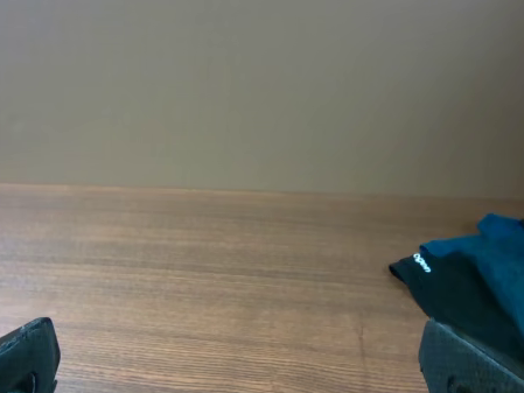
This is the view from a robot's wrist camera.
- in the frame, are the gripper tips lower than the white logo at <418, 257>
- Yes.
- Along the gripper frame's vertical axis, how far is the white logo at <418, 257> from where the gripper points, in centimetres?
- Down by 16.5 centimetres.
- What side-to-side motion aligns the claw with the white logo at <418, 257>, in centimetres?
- Right by 19.1 centimetres.
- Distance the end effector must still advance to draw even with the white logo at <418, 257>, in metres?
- 0.290 metres.
